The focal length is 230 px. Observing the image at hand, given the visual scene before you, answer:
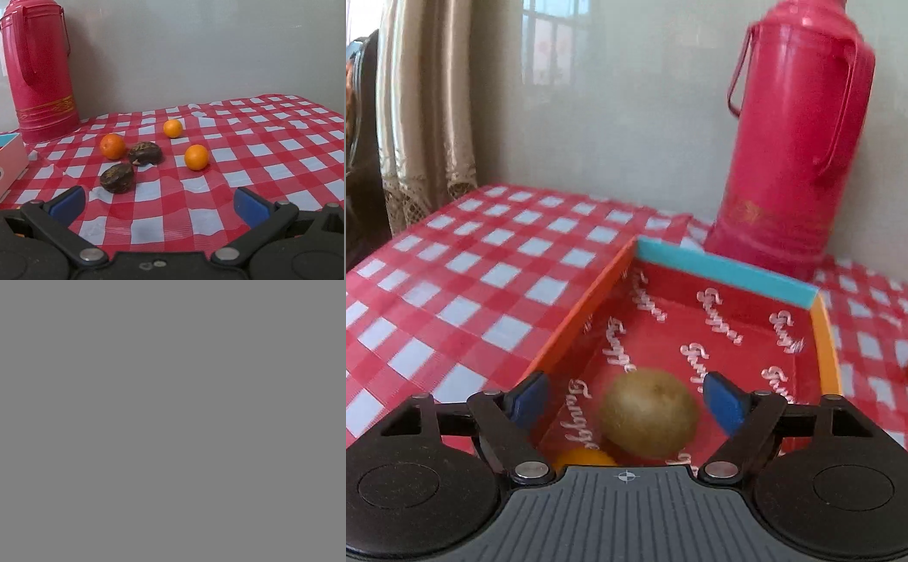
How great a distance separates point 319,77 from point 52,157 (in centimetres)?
72.9

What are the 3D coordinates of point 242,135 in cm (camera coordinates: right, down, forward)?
(11.7, -0.7, 36.9)

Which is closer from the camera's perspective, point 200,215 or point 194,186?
point 200,215

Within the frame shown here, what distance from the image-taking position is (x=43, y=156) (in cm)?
36.6

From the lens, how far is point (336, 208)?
0.077m

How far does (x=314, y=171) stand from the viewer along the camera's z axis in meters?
0.249

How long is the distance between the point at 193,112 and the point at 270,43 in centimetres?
29.7

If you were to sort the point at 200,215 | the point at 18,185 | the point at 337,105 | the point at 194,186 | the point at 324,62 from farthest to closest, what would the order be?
1. the point at 337,105
2. the point at 324,62
3. the point at 18,185
4. the point at 194,186
5. the point at 200,215

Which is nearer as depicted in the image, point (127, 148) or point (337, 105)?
point (127, 148)

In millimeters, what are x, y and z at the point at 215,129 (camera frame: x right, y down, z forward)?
(78, -18, 404)

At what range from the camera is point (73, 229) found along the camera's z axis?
0.671 ft

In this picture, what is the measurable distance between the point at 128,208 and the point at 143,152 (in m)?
0.090

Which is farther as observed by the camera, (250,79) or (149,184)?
(250,79)

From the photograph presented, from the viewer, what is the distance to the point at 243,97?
1.921 ft

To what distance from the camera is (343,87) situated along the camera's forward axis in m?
0.595

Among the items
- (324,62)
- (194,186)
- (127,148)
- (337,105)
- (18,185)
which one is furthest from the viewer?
(337,105)

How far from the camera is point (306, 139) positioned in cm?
33.0

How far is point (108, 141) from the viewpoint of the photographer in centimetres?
32.4

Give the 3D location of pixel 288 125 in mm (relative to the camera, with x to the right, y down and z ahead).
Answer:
(214, -25, 383)

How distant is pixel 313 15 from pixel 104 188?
696mm

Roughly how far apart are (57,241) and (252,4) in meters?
0.627

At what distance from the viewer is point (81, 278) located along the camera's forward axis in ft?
0.152

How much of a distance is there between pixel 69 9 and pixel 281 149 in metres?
0.557
